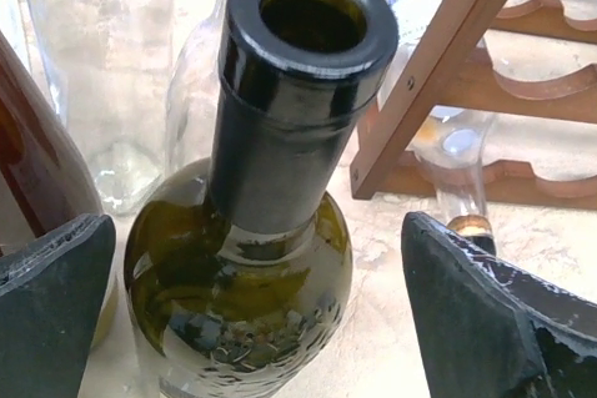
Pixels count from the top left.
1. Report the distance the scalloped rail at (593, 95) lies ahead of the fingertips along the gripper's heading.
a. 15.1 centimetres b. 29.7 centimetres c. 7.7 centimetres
a
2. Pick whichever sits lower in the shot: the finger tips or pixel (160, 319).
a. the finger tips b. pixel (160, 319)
b
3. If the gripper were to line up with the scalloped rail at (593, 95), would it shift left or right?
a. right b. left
a
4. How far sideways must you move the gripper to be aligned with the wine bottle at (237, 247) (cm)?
0.4 centimetres to the left
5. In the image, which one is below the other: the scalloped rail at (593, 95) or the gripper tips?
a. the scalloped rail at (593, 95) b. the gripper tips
b
